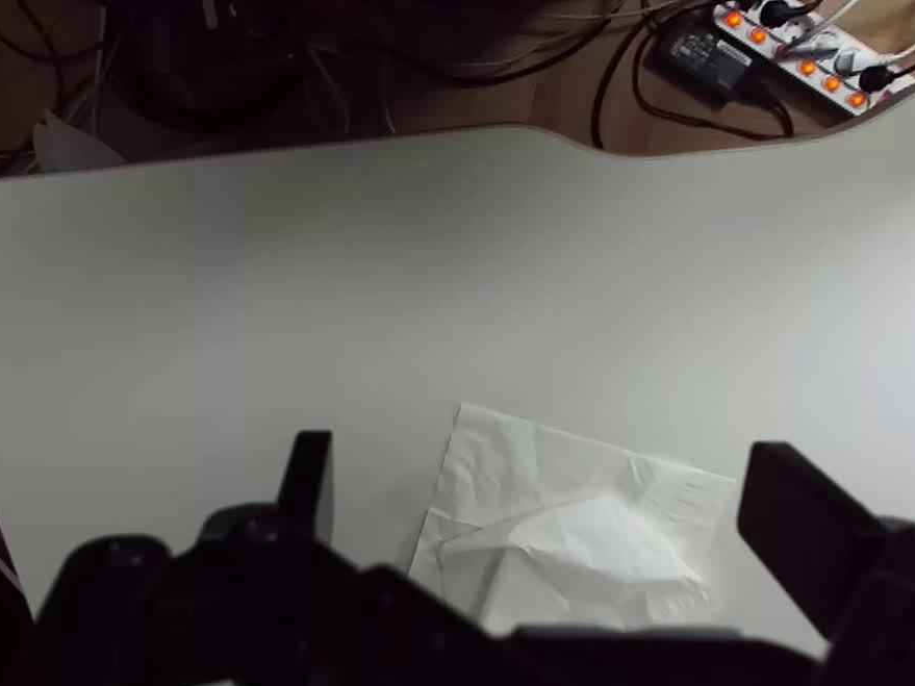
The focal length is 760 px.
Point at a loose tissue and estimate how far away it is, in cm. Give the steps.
Position in the image: (561, 521)
Endpoints: (430, 503), (711, 582)
Size in pixels = √((711 - 430)² + (582 - 503)²) = 292 px
True size ≈ 22.8 cm
Depth = focal length × true size / size in pixels = 760 × 22.8 / 292 = 59.3 cm
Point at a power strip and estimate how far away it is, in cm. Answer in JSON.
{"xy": [811, 67], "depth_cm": 122.3}
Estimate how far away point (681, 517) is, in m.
0.594
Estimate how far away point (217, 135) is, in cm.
140.2
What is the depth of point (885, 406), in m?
0.544
